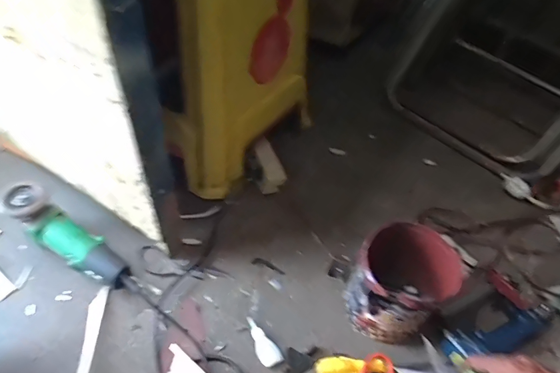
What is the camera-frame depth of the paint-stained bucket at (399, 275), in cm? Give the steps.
Opposite edges: (352, 325), (446, 237)
Actual span parallel to the image plane ≈ 20.9 cm
Apparent span = √((446 - 352)² + (325 - 237)²) = 129 px
Focal length ≈ 410 px
Depth = focal length · actual span / apparent span = 410 · 20.9 / 129 = 66.4 cm
